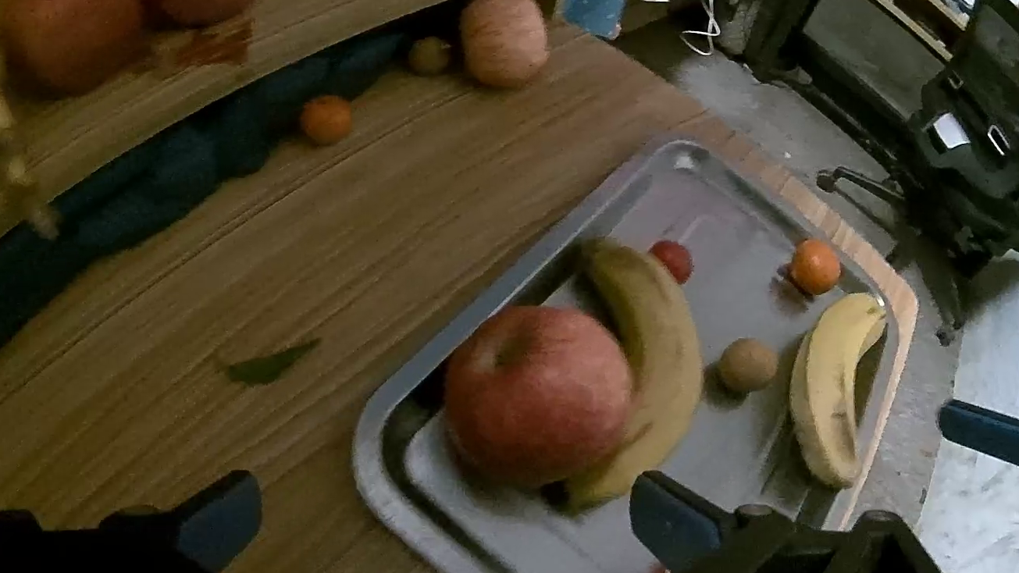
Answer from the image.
Prompt: Out of the large apple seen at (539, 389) and the orange seen at (326, 121), which is bigger in real life?
Response: The large apple.

Prompt: What horizontal direction, left or right, takes the large apple to the green leaf in this picture?
Response: Left.

Prompt: Horizontally in the photo, is the path from the orange seen at (326, 121) to the large apple to the right or to the left?
Response: Right.

Prompt: If the orange seen at (326, 121) were pushed to the large apple, would it move closer to the viewer or farther from the viewer?
Response: Closer.

Prompt: Would the small dark-red round fruit seen at (673, 255) have to shift to the right or to the left to be centred horizontally in the shot?
Response: Left.

Prompt: Using the large apple as the anchor, which vertical direction in the image is the orange seen at (326, 121)? Answer up or down.
Response: Up.

Prompt: which way does the green leaf move in the image to get to the small dark-red round fruit seen at (673, 255), up or down?
Response: Up.

